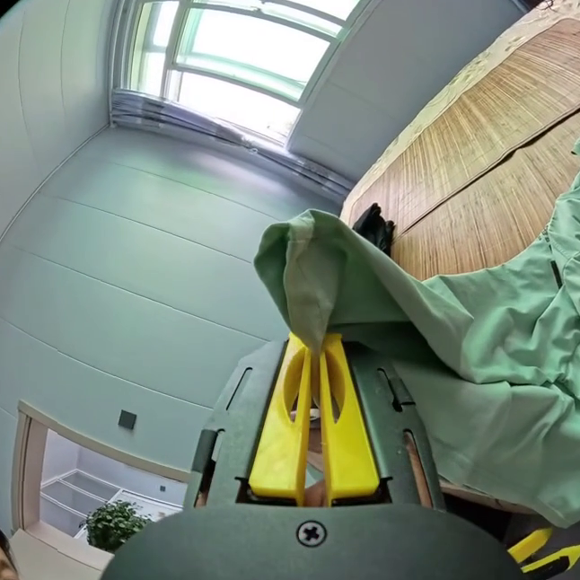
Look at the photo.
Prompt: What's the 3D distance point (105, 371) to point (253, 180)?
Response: Roughly 8.7 ft

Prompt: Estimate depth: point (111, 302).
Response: Roughly 6.6 ft

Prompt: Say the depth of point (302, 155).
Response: Roughly 10.0 ft

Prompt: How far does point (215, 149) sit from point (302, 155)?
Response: Roughly 3.7 ft

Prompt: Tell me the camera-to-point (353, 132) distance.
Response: Roughly 8.5 ft

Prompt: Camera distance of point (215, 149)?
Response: Roughly 10.1 ft

